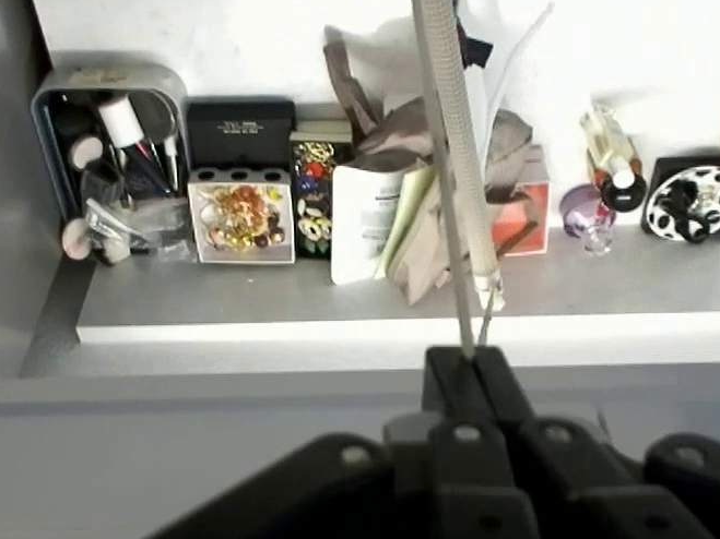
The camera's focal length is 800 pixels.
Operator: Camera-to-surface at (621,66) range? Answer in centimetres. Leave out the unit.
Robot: 83.5
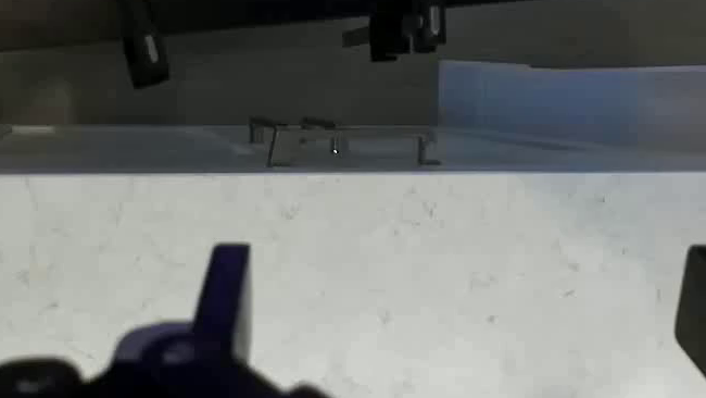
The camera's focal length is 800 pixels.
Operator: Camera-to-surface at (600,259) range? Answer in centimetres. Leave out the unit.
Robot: 56.4
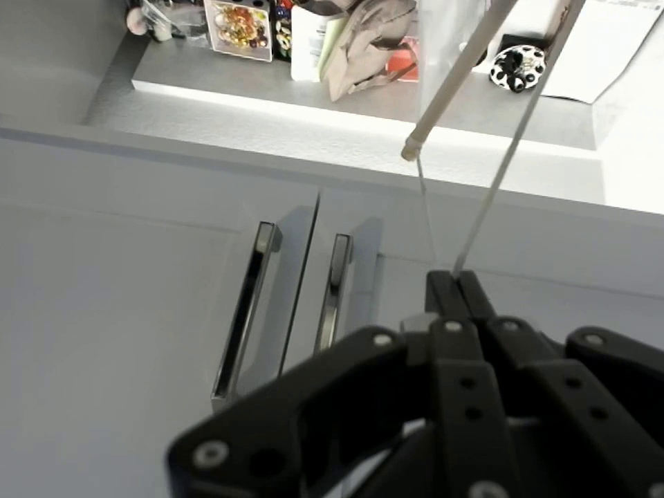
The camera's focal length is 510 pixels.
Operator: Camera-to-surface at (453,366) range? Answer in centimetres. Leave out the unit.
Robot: 10.2
